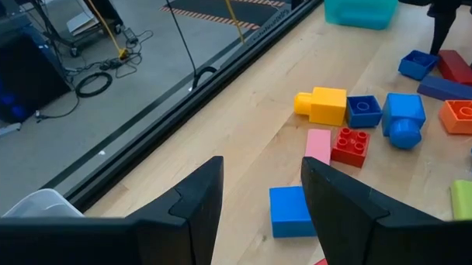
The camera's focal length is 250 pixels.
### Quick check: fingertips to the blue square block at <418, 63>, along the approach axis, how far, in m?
about 0.239 m

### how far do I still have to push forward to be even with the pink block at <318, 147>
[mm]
about 140 mm

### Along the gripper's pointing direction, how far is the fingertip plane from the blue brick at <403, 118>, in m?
about 0.145 m

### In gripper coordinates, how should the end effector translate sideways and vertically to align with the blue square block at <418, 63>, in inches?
right: 8.8 in, up: 1.0 in

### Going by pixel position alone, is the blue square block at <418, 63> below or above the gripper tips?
above

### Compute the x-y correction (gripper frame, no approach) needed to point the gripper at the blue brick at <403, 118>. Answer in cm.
right: 15.6 cm, down: 2.1 cm

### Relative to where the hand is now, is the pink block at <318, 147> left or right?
right

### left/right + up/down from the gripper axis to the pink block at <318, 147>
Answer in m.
right: 0.071 m, down: 0.052 m

